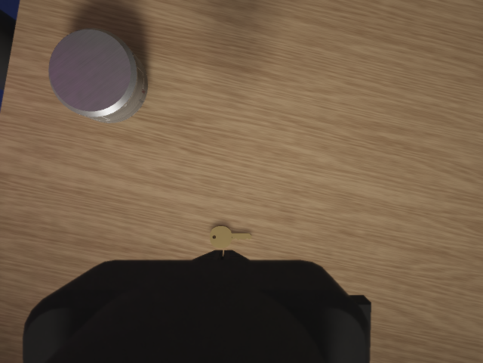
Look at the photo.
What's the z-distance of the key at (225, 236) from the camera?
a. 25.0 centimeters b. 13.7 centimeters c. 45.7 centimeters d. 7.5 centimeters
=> a. 25.0 centimeters
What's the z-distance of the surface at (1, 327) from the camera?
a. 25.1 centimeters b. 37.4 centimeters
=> a. 25.1 centimeters
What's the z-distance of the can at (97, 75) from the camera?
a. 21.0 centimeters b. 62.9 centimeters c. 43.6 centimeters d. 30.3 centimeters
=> a. 21.0 centimeters
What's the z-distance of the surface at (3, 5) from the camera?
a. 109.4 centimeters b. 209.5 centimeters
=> a. 109.4 centimeters
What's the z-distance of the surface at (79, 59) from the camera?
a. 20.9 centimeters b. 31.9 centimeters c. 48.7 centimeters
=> a. 20.9 centimeters
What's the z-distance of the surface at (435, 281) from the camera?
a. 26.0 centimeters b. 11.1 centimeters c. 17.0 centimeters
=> a. 26.0 centimeters
